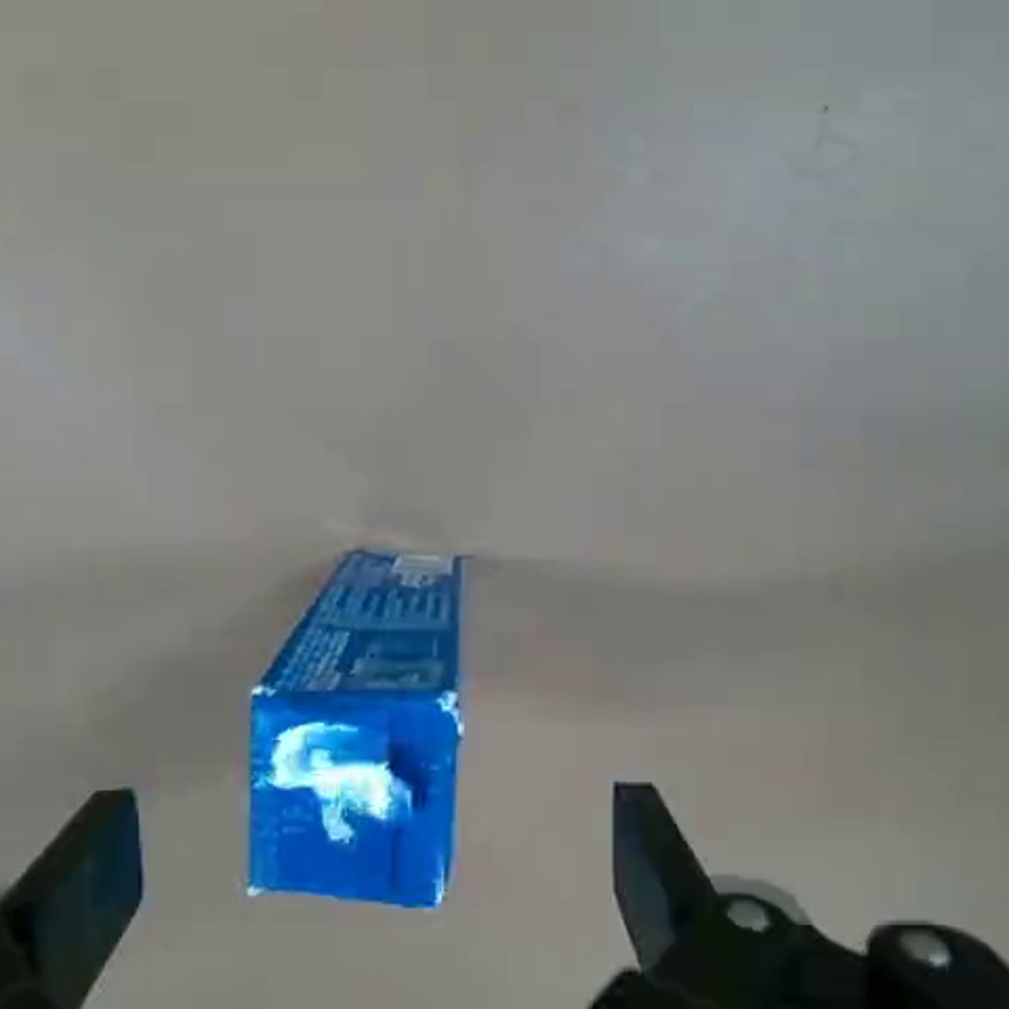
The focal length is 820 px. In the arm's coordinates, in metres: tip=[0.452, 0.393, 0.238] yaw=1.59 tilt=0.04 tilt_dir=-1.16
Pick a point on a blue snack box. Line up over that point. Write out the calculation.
Blue snack box: pixel (360, 734)
Going straight down, the gripper lands at: (408, 661)
Offset right in the picture ≈ -0.011 m
Offset up in the picture ≈ -0.012 m
Picture right, in the arm's axes = (cos(yaw), sin(yaw)) = (cos(1.59), sin(1.59)) = (-0.019, 1.000)
Picture up, in the arm's axes = (-sin(yaw), cos(yaw)) = (-1.000, -0.019)
Move = offset right × picture right + offset up × picture up = -0.011 × (-0.019, 1.000) + (-0.012) × (-1.000, -0.019) = (0.012, -0.011) m
Goal = tip + move = (0.452, 0.393) + (0.012, -0.011) = (0.464, 0.382) m
Length of the move = √(0.012² + (-0.011)²) = 0.016 m
Lined up before the move (within 0.02 m)? 0.016 < 0.02, so yes
